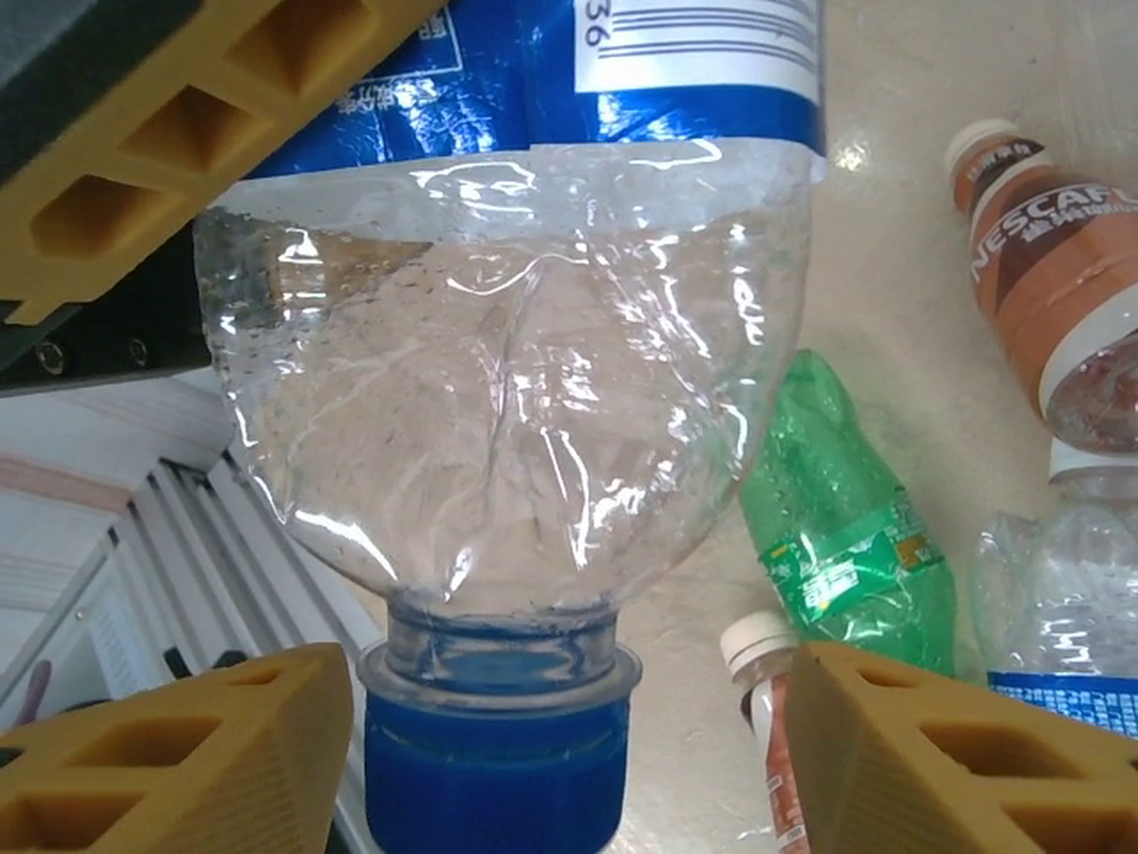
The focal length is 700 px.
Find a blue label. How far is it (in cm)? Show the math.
Position in the image: (500, 75)
Endpoints: (350, 89), (818, 68)
Size in pixels = √((818 − 350)² + (89 − 68)²) = 468 px
True size ≈ 4.4 cm
Distance from the camera = focal length × true size ÷ size in pixels = 700 × 4.4 ÷ 468 = 6.6 cm
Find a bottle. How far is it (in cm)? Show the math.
Position in the image: (856, 564)
Endpoints: (768, 573), (907, 495)
Size in pixels = √((907 − 768)² + (573 − 495)²) = 159 px
True size ≈ 5.9 cm
Distance from the camera = focal length × true size ÷ size in pixels = 700 × 5.9 ÷ 159 = 26.0 cm
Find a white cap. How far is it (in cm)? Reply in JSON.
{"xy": [765, 632], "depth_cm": 28.0}
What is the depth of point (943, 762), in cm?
6.2
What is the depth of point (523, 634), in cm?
7.0
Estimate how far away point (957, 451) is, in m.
0.29
